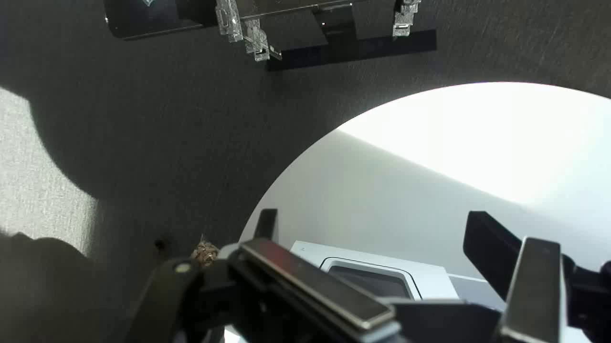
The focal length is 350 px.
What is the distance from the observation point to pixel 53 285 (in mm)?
1807

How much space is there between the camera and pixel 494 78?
1256 mm

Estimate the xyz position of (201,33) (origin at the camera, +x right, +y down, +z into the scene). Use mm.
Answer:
(-432, -576, 1433)

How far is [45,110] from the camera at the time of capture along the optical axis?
5.354 ft

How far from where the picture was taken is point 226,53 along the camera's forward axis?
1.425 meters

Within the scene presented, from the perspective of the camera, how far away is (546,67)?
1.220 metres

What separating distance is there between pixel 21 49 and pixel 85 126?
45.9cm

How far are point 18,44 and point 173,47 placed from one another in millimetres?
773

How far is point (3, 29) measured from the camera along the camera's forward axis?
63.11 inches

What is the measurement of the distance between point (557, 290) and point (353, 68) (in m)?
1.328

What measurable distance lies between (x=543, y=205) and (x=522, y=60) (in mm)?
849

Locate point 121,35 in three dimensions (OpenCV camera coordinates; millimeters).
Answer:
(-256, -191, 483)

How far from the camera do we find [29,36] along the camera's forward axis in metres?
1.584

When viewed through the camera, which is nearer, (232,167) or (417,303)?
(417,303)

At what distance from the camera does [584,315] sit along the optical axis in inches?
3.21

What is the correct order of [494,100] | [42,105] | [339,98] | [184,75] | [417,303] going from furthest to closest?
[42,105] → [184,75] → [339,98] → [494,100] → [417,303]

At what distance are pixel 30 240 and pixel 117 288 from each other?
1.717ft

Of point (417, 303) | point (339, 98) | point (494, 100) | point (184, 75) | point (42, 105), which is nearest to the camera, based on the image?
point (417, 303)

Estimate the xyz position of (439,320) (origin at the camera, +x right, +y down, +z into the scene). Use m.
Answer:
(0.032, 0.036, 0.084)

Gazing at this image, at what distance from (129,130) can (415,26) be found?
49.96 inches

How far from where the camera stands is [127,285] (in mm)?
1713

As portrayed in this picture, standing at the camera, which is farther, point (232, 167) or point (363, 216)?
point (232, 167)

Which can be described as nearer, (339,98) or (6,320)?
(339,98)
